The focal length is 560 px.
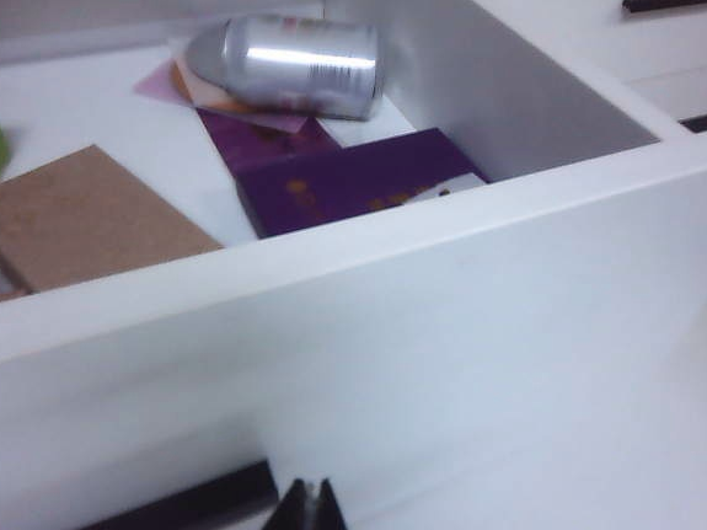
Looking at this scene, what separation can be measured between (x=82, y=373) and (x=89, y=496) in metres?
0.063

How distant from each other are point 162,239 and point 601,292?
0.212 metres

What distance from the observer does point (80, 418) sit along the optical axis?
0.145 m

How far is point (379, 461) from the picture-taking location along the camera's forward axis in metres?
0.267

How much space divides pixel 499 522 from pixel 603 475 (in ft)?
0.305

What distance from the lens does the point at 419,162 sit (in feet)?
1.189

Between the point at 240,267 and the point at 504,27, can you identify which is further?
the point at 504,27

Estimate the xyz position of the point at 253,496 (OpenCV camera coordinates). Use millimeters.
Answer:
(-34, 80, 193)

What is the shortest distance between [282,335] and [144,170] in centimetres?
27.4

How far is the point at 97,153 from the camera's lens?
0.339m

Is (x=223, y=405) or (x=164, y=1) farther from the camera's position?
(x=164, y=1)

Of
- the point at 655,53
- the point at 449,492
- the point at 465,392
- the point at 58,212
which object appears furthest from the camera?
the point at 655,53

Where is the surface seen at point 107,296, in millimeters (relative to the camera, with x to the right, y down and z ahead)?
(-58, 8, 133)

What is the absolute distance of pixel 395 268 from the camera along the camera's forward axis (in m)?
0.156

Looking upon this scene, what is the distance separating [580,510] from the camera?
0.400 metres

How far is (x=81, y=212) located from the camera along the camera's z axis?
304mm

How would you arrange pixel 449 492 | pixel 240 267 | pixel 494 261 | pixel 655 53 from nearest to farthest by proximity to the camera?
pixel 240 267
pixel 494 261
pixel 449 492
pixel 655 53

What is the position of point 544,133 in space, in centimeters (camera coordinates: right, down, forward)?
(10.4, -7.2, 30.6)

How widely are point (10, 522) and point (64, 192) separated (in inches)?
7.74

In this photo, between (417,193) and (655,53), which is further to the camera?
(655,53)

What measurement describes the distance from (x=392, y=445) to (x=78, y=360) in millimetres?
164

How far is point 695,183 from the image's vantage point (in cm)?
19.2

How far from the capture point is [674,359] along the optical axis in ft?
1.647
